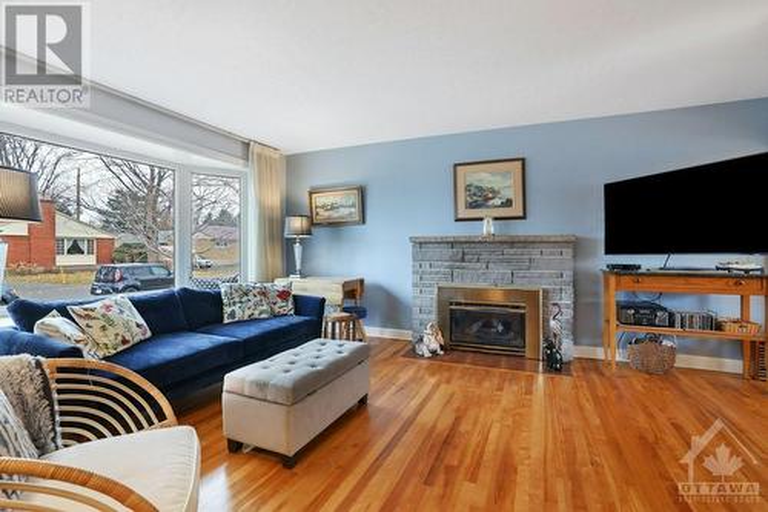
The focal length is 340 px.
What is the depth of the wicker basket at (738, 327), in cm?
268.0
